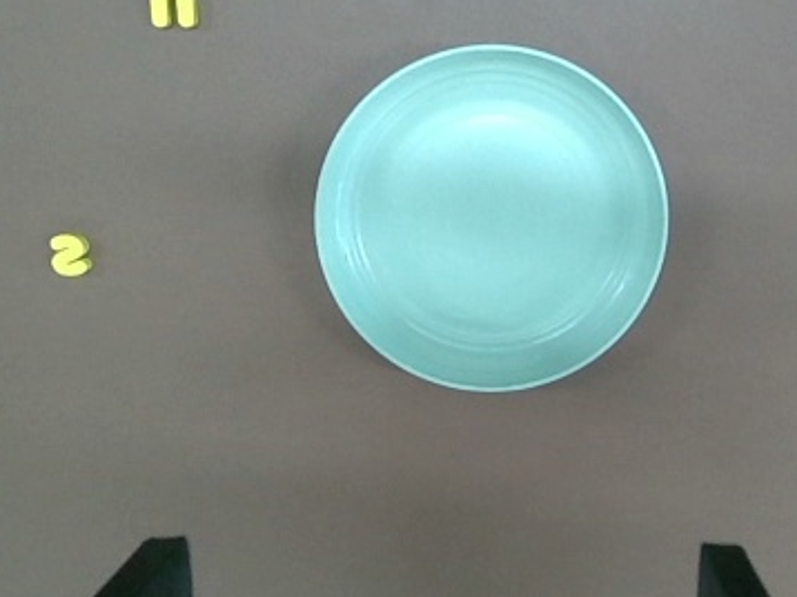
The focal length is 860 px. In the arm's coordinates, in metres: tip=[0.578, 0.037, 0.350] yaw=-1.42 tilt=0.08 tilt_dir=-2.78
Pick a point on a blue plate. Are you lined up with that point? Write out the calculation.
Blue plate: pixel (493, 197)
Where the gripper would land: (475, 235)
Offset right in the picture ≈ 0.011 m
Offset up in the picture ≈ 0.023 m
Picture right, in the arm's axes = (cos(yaw), sin(yaw)) = (cos(-1.42), sin(-1.42)) = (0.150, -0.989)
Picture up, in the arm's axes = (-sin(yaw), cos(yaw)) = (0.989, 0.150)
Move = offset right × picture right + offset up × picture up = 0.011 × (0.150, -0.989) + 0.023 × (0.989, 0.150) = (0.024, -0.007) m
Target = tip + move = (0.578, 0.037) + (0.024, -0.007) = (0.602, 0.030) m
Distance to move = √(0.024² + (-0.007)²) = 0.025 m
Lined up (within 0.02 m)? 0.025 ≥ 0.02, so no
